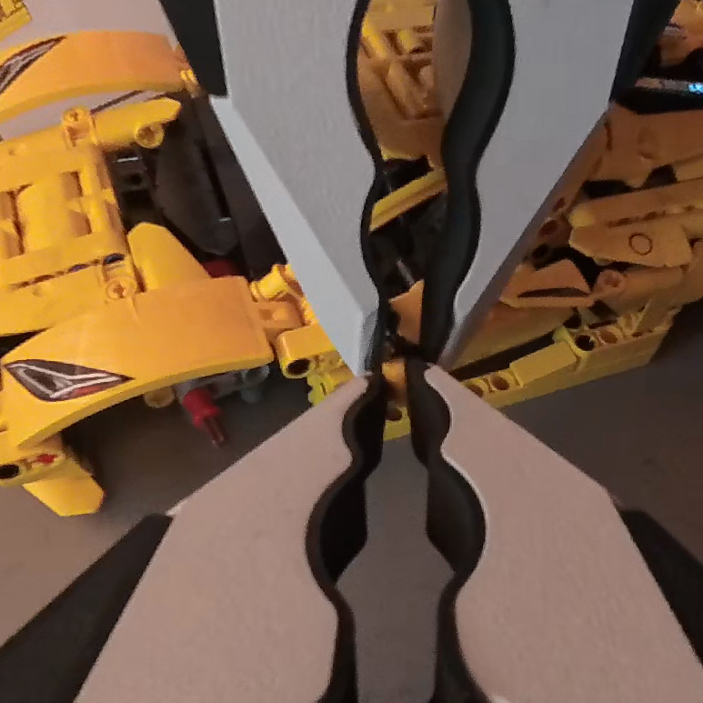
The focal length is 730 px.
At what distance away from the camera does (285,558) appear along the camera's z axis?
0.283 feet

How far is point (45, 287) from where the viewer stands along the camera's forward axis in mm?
173

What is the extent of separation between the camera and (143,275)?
6.89 inches

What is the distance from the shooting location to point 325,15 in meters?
0.11

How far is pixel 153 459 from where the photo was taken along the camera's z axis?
0.19 m

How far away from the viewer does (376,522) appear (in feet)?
0.59

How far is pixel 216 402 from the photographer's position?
203 mm

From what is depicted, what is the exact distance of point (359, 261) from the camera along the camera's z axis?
132 mm
